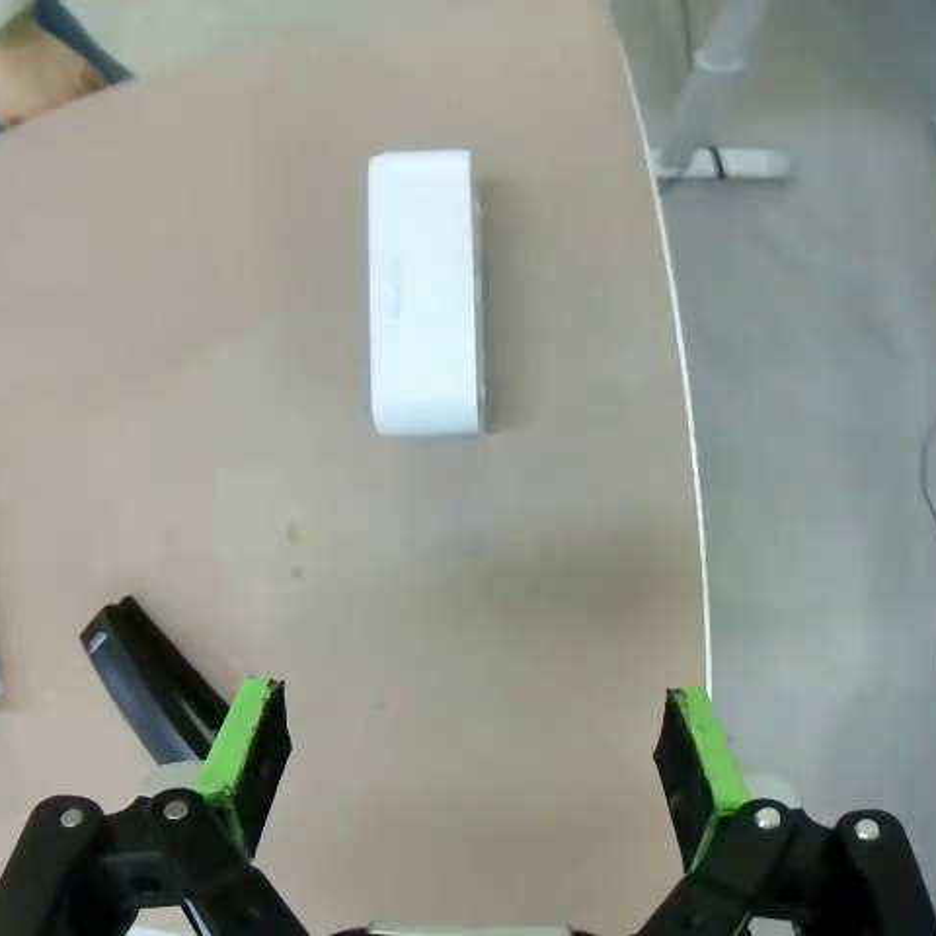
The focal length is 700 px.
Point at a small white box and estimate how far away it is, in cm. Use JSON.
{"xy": [426, 293], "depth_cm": 30.2}
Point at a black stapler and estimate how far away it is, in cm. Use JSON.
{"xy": [149, 683], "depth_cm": 36.0}
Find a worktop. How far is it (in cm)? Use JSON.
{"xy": [548, 548], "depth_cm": 37.0}
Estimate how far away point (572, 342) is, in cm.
36.5
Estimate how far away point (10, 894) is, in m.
0.07
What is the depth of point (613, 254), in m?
0.36
